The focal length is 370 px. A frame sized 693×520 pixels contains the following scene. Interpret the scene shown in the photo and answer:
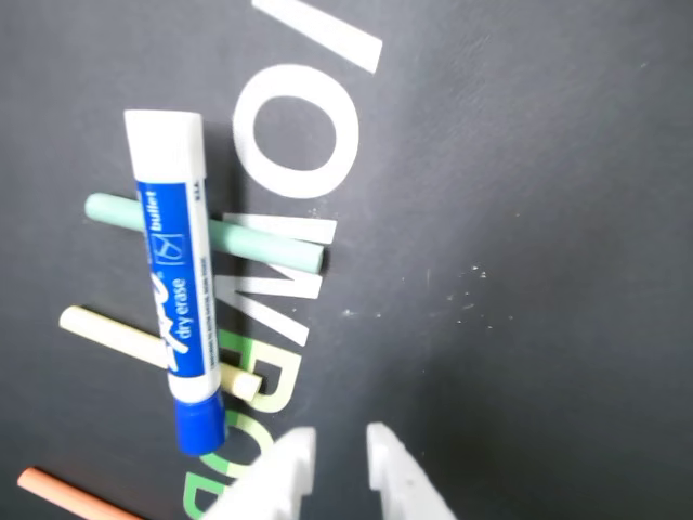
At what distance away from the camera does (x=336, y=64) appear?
0.107m

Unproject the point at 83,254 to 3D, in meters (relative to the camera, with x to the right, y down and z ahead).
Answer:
(-0.099, -0.004, 0.143)

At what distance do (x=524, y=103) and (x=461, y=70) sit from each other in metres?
0.019

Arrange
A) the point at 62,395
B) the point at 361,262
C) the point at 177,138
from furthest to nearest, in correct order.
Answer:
the point at 62,395, the point at 361,262, the point at 177,138

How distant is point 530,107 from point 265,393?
0.135 meters

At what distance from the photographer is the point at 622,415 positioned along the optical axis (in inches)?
5.13

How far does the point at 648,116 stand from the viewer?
9.9 centimetres

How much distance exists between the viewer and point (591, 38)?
0.312 feet

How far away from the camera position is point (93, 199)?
125 millimetres

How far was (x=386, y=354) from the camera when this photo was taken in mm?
137

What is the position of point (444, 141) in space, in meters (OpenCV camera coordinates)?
(0.029, -0.036, 0.109)

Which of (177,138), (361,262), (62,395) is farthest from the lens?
(62,395)

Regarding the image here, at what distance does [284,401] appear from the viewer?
0.152 m

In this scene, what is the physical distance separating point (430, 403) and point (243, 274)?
84mm

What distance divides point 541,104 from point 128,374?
0.181 meters

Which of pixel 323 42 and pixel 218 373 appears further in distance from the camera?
pixel 218 373

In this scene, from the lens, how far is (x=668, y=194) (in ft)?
0.343

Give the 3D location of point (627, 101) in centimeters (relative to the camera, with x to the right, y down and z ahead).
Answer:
(7.5, -4.3, 9.9)

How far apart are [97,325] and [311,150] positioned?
108 mm

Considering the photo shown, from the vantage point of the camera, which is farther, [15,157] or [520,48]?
[15,157]

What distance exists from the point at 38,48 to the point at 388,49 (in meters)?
0.113

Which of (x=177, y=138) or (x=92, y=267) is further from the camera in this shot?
(x=92, y=267)

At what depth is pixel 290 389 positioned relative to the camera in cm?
15.0
